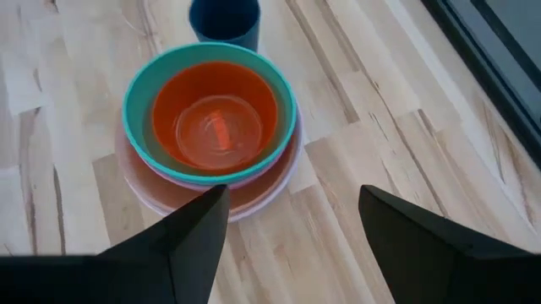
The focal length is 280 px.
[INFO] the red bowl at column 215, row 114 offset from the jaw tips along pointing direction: 0.206 m.
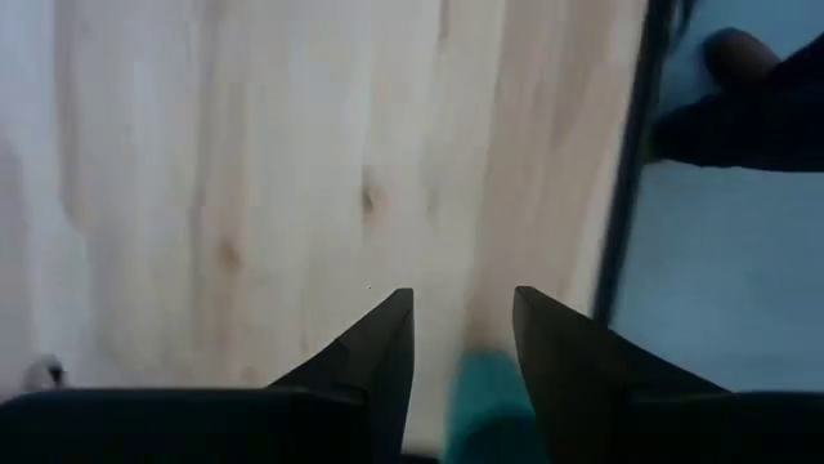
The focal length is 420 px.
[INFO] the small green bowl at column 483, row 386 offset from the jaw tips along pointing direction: 0.139 m.
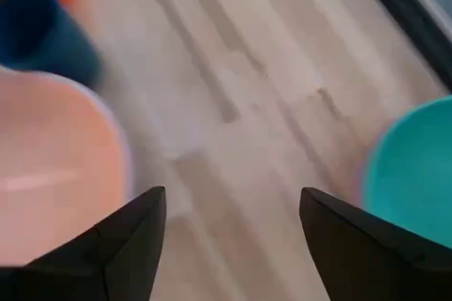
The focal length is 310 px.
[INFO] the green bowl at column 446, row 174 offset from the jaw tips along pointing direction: 0.160 m.
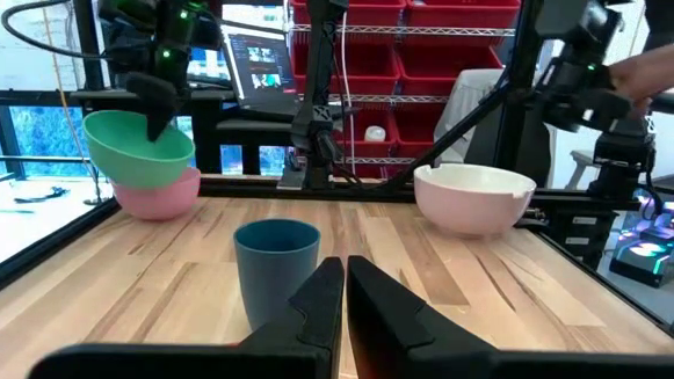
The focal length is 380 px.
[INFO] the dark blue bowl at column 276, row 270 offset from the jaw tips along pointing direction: 0.172 m.
